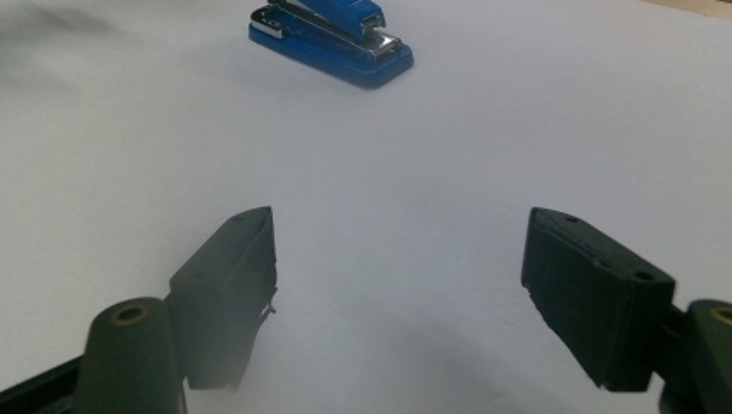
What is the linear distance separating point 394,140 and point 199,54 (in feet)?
0.58

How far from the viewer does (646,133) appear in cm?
20.3

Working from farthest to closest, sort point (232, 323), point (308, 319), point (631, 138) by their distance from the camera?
point (631, 138) > point (308, 319) > point (232, 323)

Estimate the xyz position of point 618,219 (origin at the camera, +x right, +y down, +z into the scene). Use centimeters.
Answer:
(11.3, 0.6, 16.6)

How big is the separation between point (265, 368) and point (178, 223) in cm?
8.4

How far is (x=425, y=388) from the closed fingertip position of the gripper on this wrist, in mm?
56

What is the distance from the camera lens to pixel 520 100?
22.7 centimetres

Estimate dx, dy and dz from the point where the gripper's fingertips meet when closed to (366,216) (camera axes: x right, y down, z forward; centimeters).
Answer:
(-0.8, -0.2, 6.0)

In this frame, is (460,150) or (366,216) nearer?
(366,216)

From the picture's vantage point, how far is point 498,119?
21.6cm

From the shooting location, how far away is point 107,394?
48 mm

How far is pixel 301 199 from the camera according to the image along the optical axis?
0.18 metres

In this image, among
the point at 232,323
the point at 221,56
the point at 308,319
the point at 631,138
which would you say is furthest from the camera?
the point at 221,56

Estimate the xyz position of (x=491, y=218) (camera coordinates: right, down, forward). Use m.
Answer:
(0.057, 0.005, 0.169)

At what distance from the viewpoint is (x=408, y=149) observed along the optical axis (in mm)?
202

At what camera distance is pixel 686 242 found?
0.16 metres

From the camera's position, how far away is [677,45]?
0.26m

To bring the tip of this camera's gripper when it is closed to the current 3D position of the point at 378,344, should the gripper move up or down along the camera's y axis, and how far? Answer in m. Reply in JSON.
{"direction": "down", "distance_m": 0.043}

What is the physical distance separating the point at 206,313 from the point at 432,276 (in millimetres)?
102

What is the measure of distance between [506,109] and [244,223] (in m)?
0.19

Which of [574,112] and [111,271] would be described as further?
[574,112]

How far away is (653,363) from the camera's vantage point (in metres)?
0.07

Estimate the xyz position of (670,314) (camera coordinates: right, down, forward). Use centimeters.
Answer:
(5.4, 1.9, 6.6)

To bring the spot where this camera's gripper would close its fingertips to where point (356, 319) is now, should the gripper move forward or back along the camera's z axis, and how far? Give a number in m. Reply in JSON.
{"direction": "forward", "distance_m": 0.028}

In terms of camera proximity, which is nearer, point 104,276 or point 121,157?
point 104,276

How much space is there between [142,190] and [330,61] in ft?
0.46

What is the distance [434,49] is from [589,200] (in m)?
0.16
